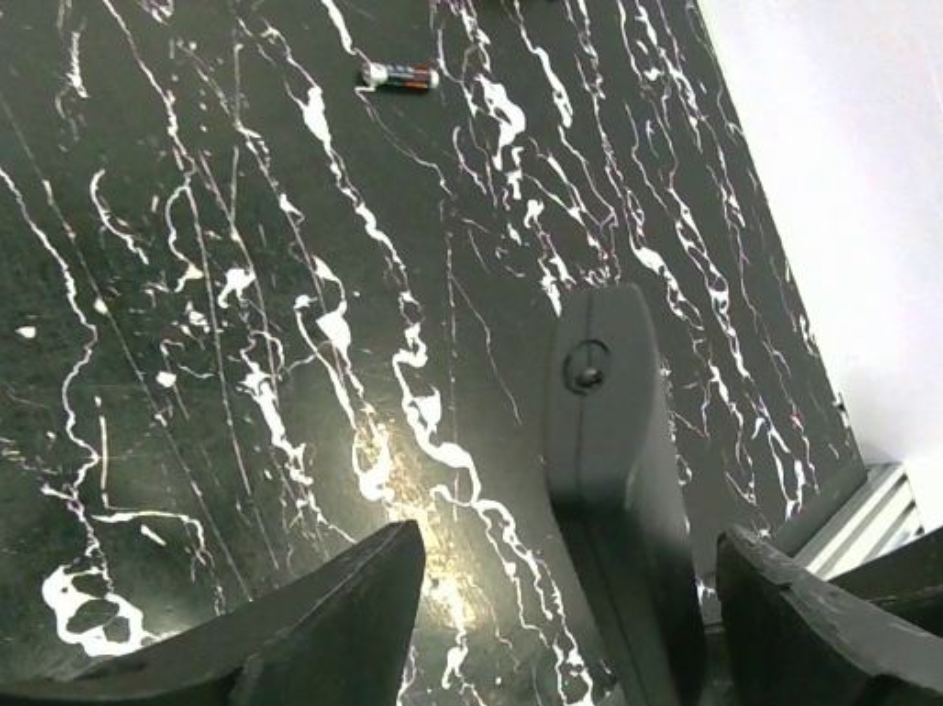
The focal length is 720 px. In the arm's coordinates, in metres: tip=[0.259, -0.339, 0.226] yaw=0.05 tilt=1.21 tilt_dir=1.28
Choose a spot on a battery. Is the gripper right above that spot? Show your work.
Battery: pixel (378, 74)
Where the gripper would land: (243, 569)
Gap right in the image ≈ 0.037 m
Gap up in the image ≈ 0.259 m
Image right, in the arm's axes = (cos(yaw), sin(yaw)) = (cos(0.05), sin(0.05)) = (0.999, 0.050)
Image up, in the arm's axes = (-sin(yaw), cos(yaw)) = (-0.050, 0.999)
Move = gap right · image right + gap up · image up = 0.037 · (0.999, 0.050) + 0.259 · (-0.050, 0.999) = (0.024, 0.261) m
Target = tip + move = (0.259, -0.339) + (0.024, 0.261) = (0.283, -0.078) m
Length of the move = √(0.024² + 0.261²) = 0.262 m
Lined up (within 0.02 m)? 0.262 ≥ 0.02, so no
